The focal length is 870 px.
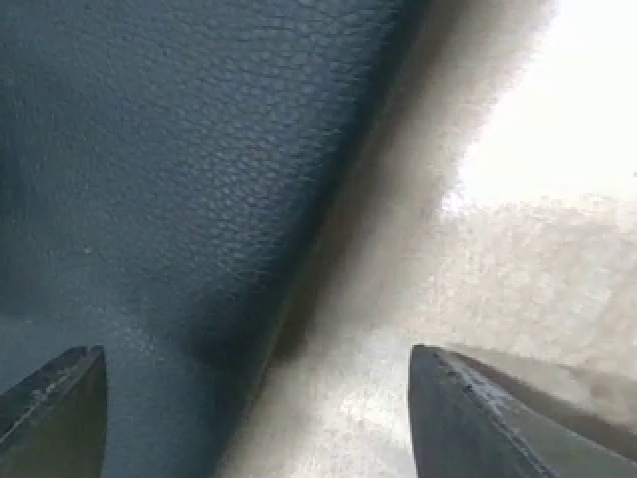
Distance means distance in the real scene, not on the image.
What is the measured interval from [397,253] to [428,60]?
34mm

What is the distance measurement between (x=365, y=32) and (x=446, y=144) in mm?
27

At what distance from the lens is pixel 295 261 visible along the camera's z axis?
0.15 metres

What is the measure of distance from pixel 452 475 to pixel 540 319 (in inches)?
1.48

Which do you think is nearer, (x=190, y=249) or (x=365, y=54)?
(x=365, y=54)

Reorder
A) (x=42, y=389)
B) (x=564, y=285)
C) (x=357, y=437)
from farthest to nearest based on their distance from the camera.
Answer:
(x=357, y=437), (x=564, y=285), (x=42, y=389)

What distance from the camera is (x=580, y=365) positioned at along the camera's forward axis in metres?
0.14

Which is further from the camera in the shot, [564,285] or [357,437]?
[357,437]

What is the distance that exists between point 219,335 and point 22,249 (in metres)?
0.05

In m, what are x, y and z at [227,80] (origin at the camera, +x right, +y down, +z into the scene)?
(-0.015, -0.025, 0.137)

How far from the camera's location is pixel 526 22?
128mm

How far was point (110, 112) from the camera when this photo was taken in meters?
0.15

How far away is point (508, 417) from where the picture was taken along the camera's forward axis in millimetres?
107

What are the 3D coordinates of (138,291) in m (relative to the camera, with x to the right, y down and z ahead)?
(-0.034, 0.010, 0.164)

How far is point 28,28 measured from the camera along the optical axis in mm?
159

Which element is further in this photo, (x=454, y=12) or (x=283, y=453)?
(x=283, y=453)

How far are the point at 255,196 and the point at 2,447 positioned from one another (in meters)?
0.06

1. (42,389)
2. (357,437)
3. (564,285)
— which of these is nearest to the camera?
(42,389)

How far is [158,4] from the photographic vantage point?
0.14 m

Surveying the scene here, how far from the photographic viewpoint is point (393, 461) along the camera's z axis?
0.16m

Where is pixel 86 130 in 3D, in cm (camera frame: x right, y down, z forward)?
(-4.3, -2.0, 15.8)

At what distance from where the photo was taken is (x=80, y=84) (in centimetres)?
15.6

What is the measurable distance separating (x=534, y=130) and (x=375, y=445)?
0.07 meters
